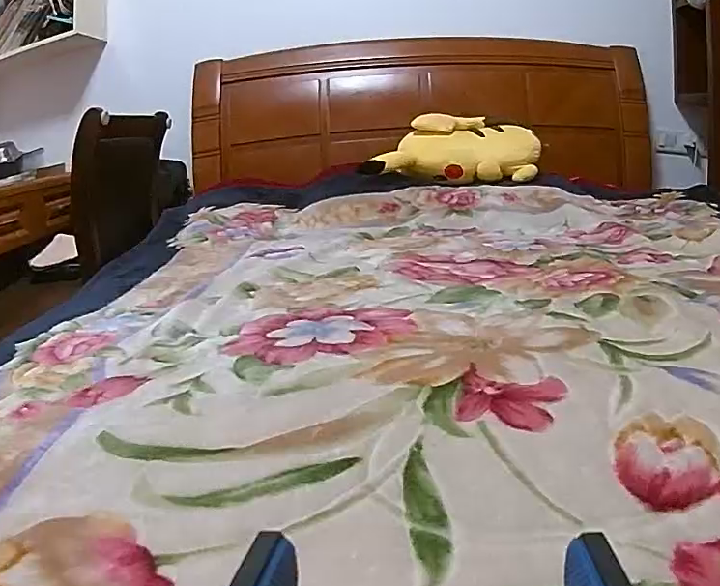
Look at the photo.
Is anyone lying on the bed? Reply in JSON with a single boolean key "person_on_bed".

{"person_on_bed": false}

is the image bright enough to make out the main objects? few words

Yes, bright enough

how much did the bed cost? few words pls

Can't tell from a photo

How far does the wooden headboard @ (418, 102) lie from the point of view of this shot? [m] Number only.

1.80

